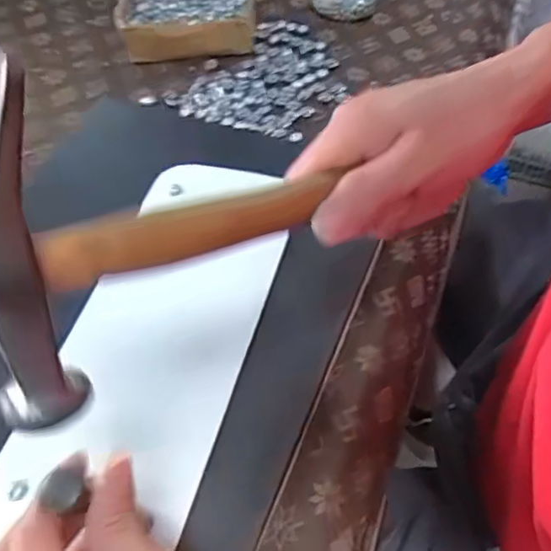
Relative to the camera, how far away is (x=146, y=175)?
53.6 centimetres

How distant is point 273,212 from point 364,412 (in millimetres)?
172

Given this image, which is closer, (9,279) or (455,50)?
(9,279)

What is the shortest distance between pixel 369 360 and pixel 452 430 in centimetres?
16.0

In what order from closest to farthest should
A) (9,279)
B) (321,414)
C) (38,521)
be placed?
1. (9,279)
2. (38,521)
3. (321,414)

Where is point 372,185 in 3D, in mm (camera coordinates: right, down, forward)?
(46, -42, 273)

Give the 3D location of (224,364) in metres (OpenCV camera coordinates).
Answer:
(-0.032, 0.060, 0.411)

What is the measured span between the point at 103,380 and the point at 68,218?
0.632 feet

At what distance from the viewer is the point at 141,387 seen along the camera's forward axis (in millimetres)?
396

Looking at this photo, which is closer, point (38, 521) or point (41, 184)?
point (38, 521)

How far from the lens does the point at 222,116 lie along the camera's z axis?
1.795 ft

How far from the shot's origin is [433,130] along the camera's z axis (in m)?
0.272

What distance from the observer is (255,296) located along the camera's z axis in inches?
16.55

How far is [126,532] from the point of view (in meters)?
0.278

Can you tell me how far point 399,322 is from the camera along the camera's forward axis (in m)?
0.419

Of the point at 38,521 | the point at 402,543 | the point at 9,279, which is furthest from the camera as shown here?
the point at 402,543

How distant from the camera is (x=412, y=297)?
0.434 m

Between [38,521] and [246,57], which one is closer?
[38,521]

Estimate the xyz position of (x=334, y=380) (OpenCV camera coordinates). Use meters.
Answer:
(0.040, 0.069, 0.392)

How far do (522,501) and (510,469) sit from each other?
2.5 centimetres

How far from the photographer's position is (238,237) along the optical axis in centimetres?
26.5

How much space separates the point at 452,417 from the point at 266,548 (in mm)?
229

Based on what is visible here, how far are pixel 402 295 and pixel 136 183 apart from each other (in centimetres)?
25.4
